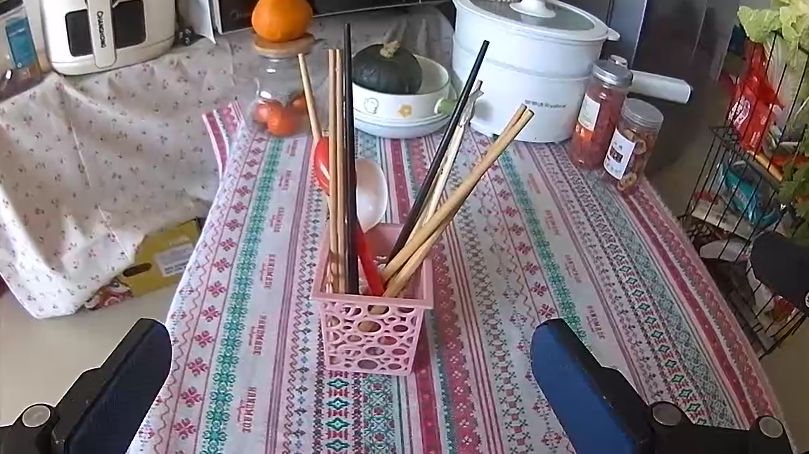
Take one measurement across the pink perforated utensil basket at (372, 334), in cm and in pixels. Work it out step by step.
Actual size ≈ 7.5 cm
Edge pixels: (312, 297), (425, 315)
Size in the image = √((425 − 312)² + (315 − 297)²) = 114 px
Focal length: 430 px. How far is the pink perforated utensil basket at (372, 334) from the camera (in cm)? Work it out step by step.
Depth = focal length × actual size / size in the image = 430 × 7.5 / 114 = 28.3 cm
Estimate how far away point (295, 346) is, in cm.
35.0
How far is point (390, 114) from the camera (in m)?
0.559
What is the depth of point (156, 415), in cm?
28.5
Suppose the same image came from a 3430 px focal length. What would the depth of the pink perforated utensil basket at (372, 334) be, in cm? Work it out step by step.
Depth = focal length × actual size / size in the image = 3430 × 7.5 / 114 = 225.7 cm
